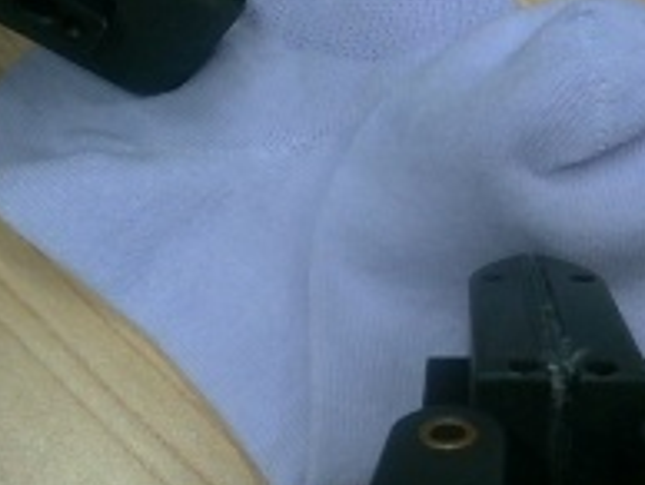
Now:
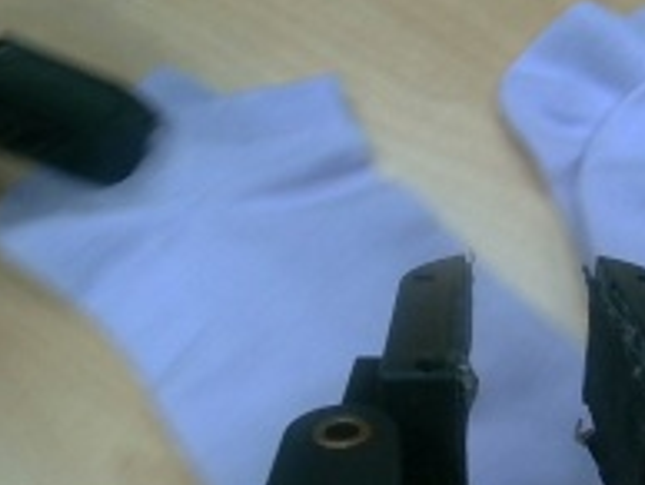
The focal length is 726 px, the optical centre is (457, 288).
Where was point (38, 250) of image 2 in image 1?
[42, 185]
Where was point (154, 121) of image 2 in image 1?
[241, 5]
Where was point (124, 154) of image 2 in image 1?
[188, 50]
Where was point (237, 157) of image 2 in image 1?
[360, 81]
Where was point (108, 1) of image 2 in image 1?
out of view
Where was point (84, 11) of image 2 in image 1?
out of view
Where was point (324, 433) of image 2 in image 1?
on the gripper
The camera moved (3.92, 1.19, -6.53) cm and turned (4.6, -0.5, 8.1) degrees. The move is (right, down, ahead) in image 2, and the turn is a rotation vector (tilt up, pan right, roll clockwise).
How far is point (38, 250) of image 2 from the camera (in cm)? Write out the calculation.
In image 1: (42, 185)
Lens distortion: small
Without the rotation = (42, 185) rotated by (-4.6, 0.5, -8.1) degrees = (46, 302)
Disparity in y = 302 - 250 = 52 px
Pixels from centre = 302 - 288 = 14 px
Depth = (focal length * move down - pixels from centre * move ahead) / disparity = (726 * 1.19 - 14 * (-6.53)) / 52 = (863.94 - (-91.42)) / 52 = 955.36 / 52 = 18.4 cm
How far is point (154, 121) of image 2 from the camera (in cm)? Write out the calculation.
In image 1: (241, 5)
Lens distortion: small
Without the rotation = (241, 5) rotated by (-4.6, 0.5, -8.1) degrees = (221, 102)
Disparity in x = 221 - 154 = 67 px
Pixels from centre = 221 - 457 = -236 px
Depth = (focal length * move right - pixels from centre * move ahead) / disparity = (726 * 3.92 - (-236) * (-6.53)) / 67 = (2845.92 - 1541.08) / 67 = 1304.84 / 67 = 19.5 cm
